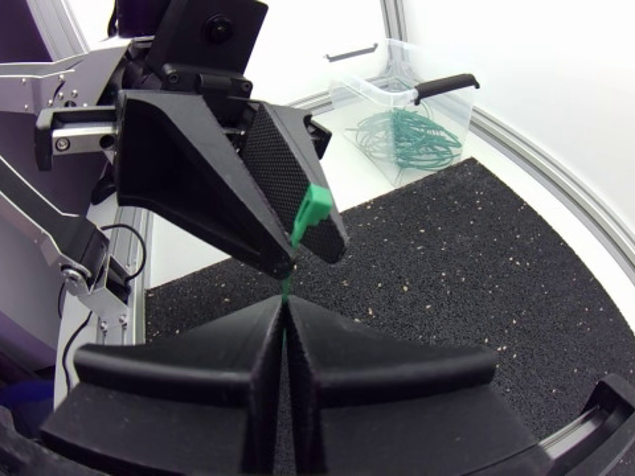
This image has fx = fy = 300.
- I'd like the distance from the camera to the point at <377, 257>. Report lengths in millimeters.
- roughly 378 mm
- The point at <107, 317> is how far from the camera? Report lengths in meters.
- roughly 0.35 m
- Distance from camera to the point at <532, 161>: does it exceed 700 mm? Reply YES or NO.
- NO
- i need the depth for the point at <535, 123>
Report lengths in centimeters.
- roughly 41 cm
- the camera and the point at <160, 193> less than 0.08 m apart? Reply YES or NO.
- NO
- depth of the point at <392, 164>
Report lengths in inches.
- roughly 17 in
